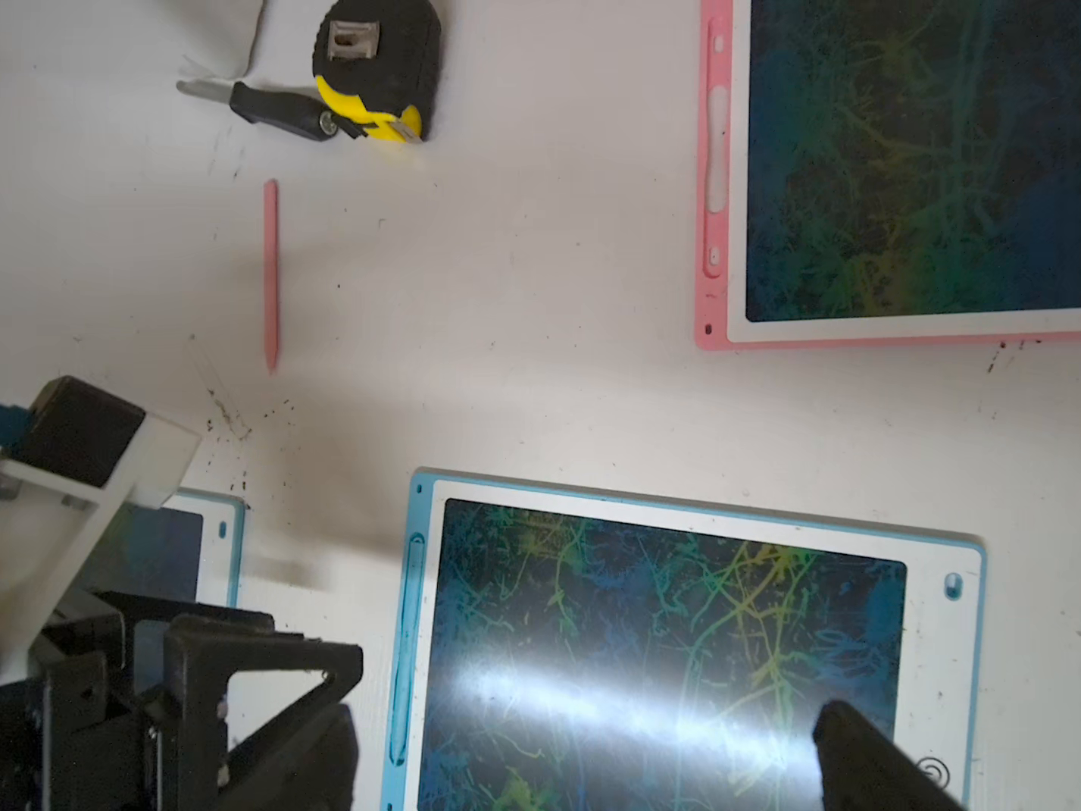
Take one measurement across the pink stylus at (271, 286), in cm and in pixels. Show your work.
True size ≈ 12.0 cm
Endpoints: (271, 179), (271, 372)
Size in the image = 372 − 179 = 193 px
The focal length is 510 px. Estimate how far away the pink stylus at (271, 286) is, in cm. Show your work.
Depth = focal length × true size / size in the image = 510 × 12.0 / 193 = 31.7 cm
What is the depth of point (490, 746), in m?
0.27
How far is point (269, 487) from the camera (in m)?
0.33
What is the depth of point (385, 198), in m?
0.31
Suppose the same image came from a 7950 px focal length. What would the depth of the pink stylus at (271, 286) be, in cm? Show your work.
Depth = focal length × true size / size in the image = 7950 × 12.0 / 193 = 494.3 cm
